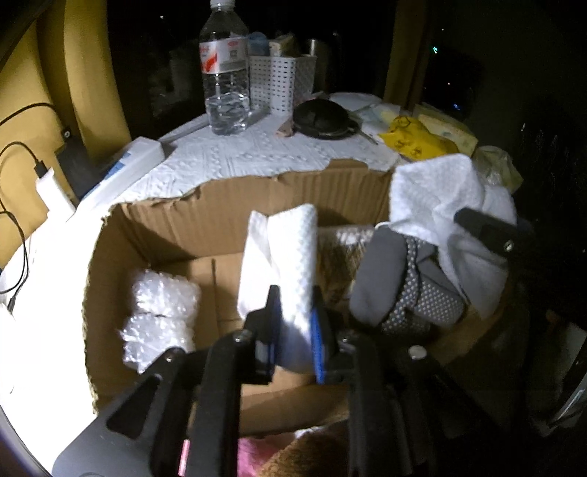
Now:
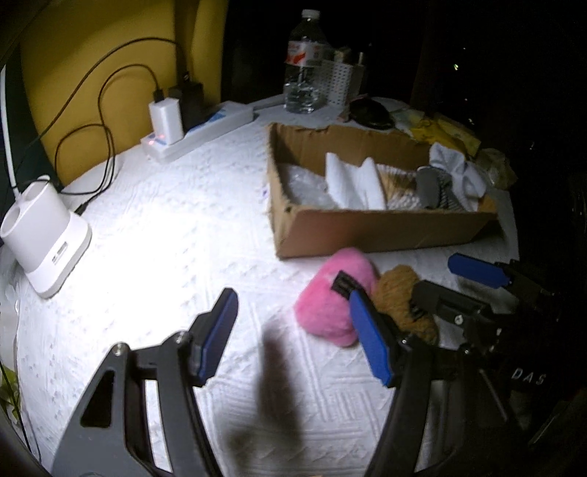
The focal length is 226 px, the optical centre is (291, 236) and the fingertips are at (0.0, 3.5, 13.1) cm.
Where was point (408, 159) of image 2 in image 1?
[370, 201]
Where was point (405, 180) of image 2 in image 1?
[356, 252]
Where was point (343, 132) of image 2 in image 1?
[228, 188]
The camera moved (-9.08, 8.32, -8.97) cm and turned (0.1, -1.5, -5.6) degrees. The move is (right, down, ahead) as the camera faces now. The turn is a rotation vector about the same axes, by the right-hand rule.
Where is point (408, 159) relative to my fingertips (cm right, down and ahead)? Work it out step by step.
In image 1: (370, 201)
Lens distortion: too large to triangulate
Estimated depth: about 26.1 cm
Right of the camera: about 15.8 cm
Down from the camera: about -10.5 cm
From the fingertips = (right, down, depth) - fingertips = (15.8, -10.5, 26.1) - (0.0, 3.5, 13.1) = (15.8, -14.0, 13.0) cm
Between the fingers? no
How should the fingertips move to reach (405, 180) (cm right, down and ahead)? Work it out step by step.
In image 1: (356, 252)
Lens distortion: too large to triangulate
Estimated depth: about 23.2 cm
Right of the camera: about 13.3 cm
Down from the camera: about -6.5 cm
From the fingertips = (right, down, depth) - fingertips = (13.3, -6.5, 23.2) - (0.0, 3.5, 13.1) = (13.3, -10.0, 10.1) cm
Between the fingers? no
